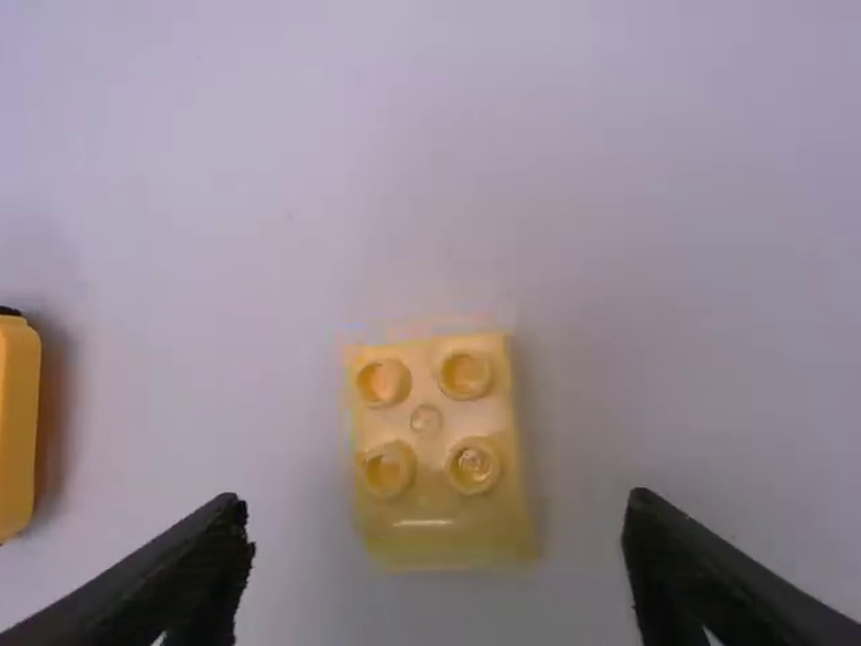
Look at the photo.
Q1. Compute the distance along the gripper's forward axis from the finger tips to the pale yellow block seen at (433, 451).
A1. 0.3 inches along the approach axis.

